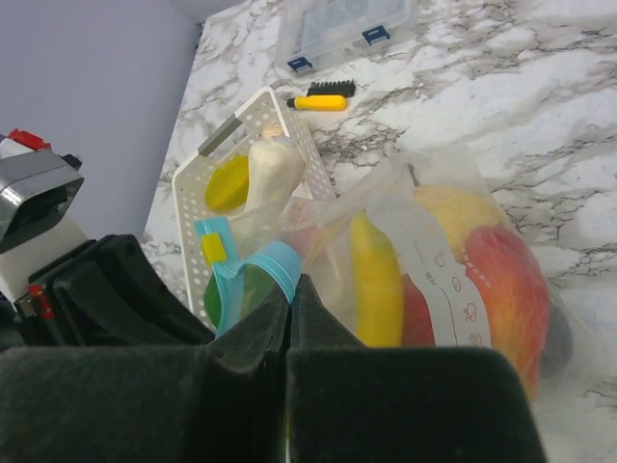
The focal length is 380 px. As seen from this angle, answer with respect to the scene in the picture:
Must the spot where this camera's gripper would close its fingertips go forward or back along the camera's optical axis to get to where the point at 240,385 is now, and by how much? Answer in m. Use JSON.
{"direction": "back", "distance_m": 0.105}

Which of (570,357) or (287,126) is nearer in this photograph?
(570,357)

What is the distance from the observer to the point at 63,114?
2.146 ft

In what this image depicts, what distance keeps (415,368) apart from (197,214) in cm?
54.8

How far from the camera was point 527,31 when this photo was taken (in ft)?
1.229

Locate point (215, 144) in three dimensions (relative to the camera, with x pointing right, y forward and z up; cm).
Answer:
(-13.1, 52.0, 12.3)

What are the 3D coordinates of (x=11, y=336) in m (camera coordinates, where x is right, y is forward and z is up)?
(-0.169, 0.211, -0.058)

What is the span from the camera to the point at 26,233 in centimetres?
18.7

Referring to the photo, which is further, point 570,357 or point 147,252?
point 147,252

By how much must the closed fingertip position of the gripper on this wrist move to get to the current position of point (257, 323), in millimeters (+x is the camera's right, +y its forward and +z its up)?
(-7, -55, -3)

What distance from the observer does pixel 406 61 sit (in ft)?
1.491

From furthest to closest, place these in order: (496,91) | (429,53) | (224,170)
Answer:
1. (224,170)
2. (429,53)
3. (496,91)

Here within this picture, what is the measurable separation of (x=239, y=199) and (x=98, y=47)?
1.426ft

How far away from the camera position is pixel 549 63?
1.166 feet

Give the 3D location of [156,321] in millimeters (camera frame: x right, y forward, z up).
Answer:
(-90, 219, -51)

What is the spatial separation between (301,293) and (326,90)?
44.8 centimetres

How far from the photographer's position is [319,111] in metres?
0.522

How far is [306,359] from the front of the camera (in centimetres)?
3.3

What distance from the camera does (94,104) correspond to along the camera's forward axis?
0.691 metres

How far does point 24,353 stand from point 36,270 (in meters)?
0.199

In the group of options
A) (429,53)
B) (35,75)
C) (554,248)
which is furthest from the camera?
(35,75)

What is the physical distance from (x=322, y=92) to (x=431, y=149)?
7.38 inches

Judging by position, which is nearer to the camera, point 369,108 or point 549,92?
point 549,92

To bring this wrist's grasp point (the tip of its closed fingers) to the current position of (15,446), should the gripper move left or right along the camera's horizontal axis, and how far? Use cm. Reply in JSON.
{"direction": "left", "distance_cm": 1.7}

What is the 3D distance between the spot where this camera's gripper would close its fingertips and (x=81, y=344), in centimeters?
12.6

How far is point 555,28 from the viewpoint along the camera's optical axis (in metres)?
0.359

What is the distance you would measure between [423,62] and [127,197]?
0.602m
